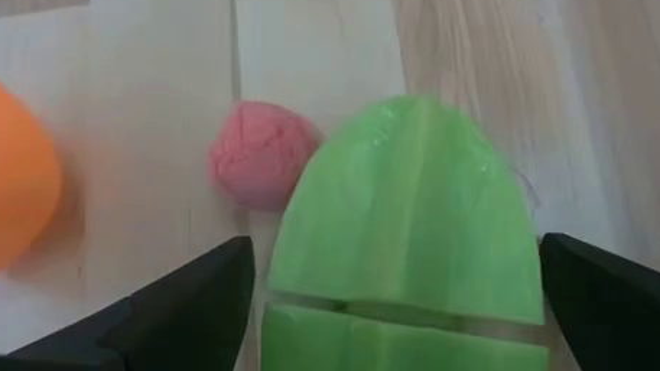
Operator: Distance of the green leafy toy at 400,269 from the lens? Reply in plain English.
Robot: Looks like 7.6 centimeters.
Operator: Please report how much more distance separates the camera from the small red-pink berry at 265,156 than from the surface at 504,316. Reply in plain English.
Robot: Just about 2.2 centimeters.
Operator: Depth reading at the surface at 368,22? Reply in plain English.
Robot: The surface at 368,22 sits about 12.4 centimeters away.
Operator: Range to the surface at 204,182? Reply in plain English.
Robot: Somewhere near 12.1 centimeters.
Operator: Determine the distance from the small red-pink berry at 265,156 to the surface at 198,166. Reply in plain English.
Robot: roughly 3.2 centimeters
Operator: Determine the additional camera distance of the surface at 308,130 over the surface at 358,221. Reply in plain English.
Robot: I'd say 2.0 centimeters.
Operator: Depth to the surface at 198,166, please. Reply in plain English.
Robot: Maybe 12.2 centimeters.
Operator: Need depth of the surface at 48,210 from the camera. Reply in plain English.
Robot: That's 11.1 centimeters.
